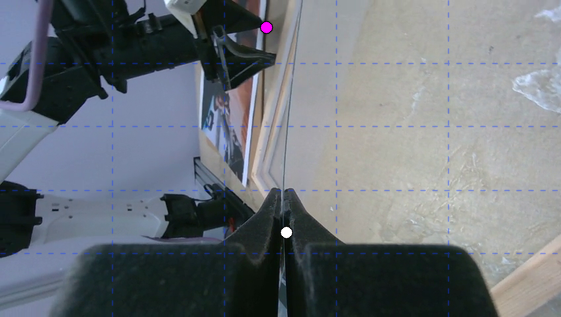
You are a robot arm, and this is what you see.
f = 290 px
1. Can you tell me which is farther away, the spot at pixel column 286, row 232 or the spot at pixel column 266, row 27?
The spot at pixel column 266, row 27.
